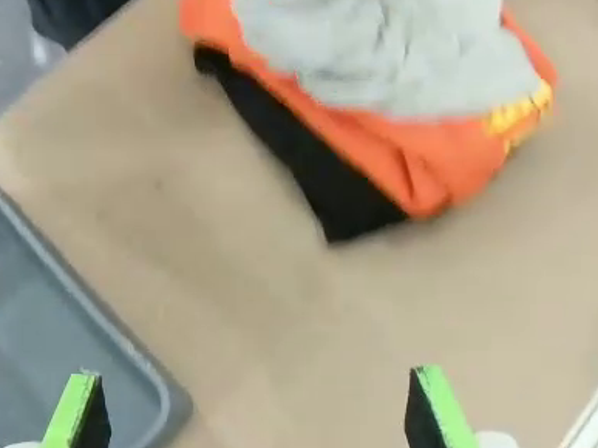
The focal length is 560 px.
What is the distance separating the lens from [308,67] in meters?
0.381

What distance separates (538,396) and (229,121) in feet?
1.179

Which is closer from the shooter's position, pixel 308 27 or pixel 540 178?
pixel 308 27

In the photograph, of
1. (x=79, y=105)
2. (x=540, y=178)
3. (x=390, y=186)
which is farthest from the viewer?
(x=79, y=105)

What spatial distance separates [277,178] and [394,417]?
22.1 centimetres

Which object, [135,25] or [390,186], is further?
[135,25]

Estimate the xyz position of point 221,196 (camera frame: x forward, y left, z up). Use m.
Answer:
(0.474, 0.066, 0.023)

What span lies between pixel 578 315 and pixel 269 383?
0.871 ft

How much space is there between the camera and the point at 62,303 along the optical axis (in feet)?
1.441

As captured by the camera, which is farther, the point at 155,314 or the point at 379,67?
the point at 155,314

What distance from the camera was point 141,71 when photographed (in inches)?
20.51

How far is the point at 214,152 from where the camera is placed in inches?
19.20

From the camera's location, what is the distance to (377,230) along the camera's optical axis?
0.461m

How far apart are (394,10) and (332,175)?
0.433 ft

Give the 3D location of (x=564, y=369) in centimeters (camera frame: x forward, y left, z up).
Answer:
(41.9, -22.3, -12.1)

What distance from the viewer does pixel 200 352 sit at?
0.429 m

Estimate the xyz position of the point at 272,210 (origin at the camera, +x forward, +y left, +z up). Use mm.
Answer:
(469, 22, 11)

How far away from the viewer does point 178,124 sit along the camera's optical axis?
0.498 m

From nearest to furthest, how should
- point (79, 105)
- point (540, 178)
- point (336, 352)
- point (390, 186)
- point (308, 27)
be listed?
point (308, 27)
point (390, 186)
point (336, 352)
point (540, 178)
point (79, 105)

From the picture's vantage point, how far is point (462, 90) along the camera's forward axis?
0.378 meters

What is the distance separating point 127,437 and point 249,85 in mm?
304

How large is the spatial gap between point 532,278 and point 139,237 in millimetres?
336

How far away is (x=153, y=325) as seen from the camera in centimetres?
43.7
